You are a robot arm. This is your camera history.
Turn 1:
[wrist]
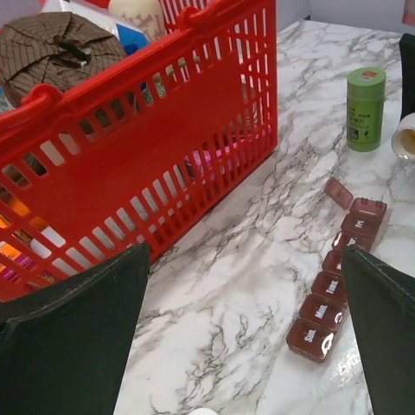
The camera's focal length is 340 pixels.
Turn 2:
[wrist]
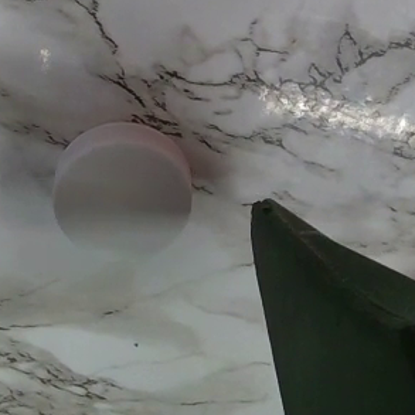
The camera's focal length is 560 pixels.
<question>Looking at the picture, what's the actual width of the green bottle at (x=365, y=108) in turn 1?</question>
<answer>roughly 4.8cm</answer>
